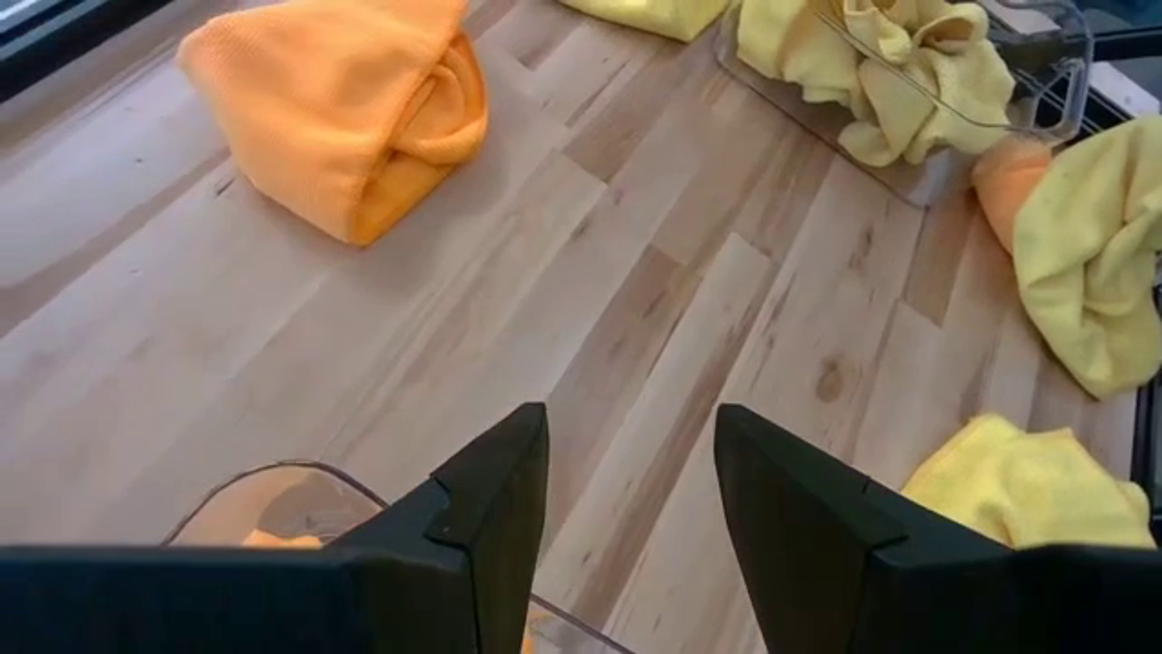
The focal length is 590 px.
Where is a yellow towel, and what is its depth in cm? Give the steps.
Pixel: (1086, 229)
Edges: (1087, 140), (1087, 389)
Apparent size = 389 - 140 = 249 px
Actual size ~ 18.9 cm
Depth = focal length * actual size / apparent size = 590 * 18.9 / 249 = 44.8 cm
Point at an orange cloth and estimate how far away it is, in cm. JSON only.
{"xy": [1010, 166], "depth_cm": 47.9}
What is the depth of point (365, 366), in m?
0.309
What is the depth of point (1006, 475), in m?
0.353
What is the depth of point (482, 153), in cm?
37.6
